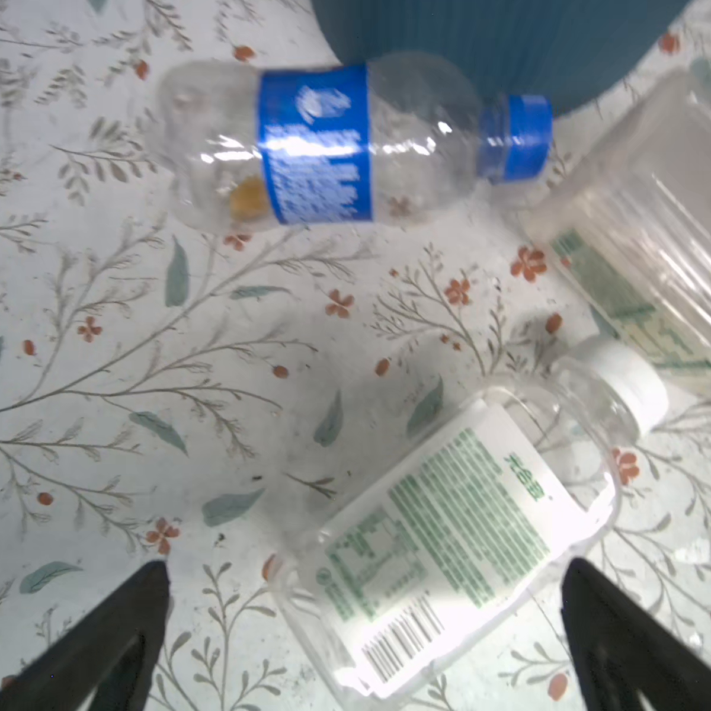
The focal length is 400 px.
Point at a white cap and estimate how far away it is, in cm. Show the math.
Pixel: (633, 393)
Opposite edges: (612, 389), (644, 360)
Size in the image = sqrt((644 - 612)**2 + (389 - 360)**2) = 43 px
True size ~ 1.6 cm
Depth = focal length * true size / size in the image = 400 * 1.6 / 43 = 14.9 cm
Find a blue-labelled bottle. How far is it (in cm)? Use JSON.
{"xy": [376, 141], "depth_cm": 14.6}
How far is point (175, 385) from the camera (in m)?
0.198
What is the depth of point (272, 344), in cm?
19.7
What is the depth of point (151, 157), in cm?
21.3
